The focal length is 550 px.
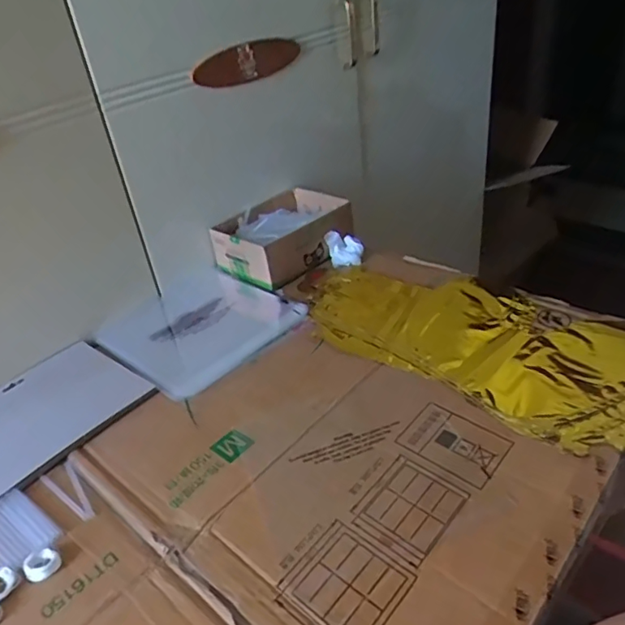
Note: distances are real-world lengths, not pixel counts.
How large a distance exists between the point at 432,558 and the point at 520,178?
1.61 m

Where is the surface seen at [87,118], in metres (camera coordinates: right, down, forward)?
(-0.276, -0.239, 0.677)

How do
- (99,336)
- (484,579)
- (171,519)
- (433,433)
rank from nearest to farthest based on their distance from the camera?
1. (484,579)
2. (171,519)
3. (433,433)
4. (99,336)

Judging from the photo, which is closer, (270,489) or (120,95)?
(270,489)

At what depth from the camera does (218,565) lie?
44.5 cm

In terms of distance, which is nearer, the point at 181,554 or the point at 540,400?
the point at 181,554

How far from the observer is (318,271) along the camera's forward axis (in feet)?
2.73

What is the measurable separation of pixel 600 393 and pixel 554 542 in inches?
7.77

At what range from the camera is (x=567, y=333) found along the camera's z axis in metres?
0.67

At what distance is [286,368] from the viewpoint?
25.23 inches

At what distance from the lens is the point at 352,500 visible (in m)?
0.49

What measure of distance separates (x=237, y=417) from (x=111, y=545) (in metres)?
0.17

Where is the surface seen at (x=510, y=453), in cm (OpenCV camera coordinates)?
(18.4, 13.1, 51.3)

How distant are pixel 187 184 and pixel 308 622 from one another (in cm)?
96.9

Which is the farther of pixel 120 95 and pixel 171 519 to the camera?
pixel 120 95

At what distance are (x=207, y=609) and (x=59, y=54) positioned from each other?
61.0cm

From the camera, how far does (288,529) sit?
0.46 m

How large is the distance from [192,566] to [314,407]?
0.20 m

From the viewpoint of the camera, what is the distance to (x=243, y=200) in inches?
46.98

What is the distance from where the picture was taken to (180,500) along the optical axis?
0.50 m

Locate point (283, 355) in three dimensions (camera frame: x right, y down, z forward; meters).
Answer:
(-0.035, 0.052, 0.664)

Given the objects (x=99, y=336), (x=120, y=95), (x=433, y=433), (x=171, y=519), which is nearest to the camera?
(x=171, y=519)

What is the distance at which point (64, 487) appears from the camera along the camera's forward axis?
52.9cm
